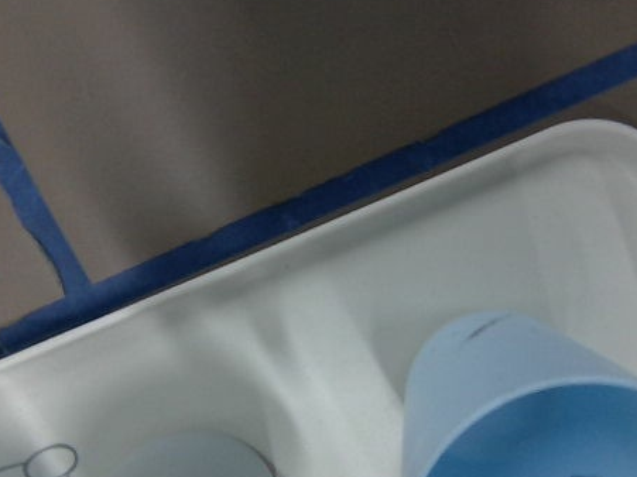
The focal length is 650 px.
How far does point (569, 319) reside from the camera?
217 mm

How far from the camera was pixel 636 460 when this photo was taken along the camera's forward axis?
0.171 meters

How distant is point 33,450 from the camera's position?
22.7 cm

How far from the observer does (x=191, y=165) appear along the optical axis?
0.211 meters

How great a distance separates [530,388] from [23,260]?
0.163 m

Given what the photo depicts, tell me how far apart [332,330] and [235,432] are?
1.95 inches

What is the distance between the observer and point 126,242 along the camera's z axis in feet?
0.709

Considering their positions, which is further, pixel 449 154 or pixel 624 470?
pixel 449 154

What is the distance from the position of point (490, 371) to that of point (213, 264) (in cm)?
10.1

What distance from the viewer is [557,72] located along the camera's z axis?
8.06 inches

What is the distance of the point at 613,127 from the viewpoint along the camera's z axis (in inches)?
7.91

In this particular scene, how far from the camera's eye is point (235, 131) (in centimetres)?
20.9

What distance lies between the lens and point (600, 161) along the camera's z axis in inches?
8.12

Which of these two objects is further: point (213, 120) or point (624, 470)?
point (213, 120)

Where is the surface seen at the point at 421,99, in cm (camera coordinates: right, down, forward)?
(3.3, -4.4, 20.7)

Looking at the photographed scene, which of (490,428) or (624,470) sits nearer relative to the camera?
(624,470)

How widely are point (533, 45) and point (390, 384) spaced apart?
120mm

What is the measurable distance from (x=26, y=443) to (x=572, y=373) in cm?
18.2

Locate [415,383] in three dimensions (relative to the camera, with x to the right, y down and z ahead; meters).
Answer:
(0.030, 0.045, 0.201)

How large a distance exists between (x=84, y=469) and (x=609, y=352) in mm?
186

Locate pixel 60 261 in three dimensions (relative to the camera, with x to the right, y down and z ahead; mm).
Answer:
(-82, 8, 218)
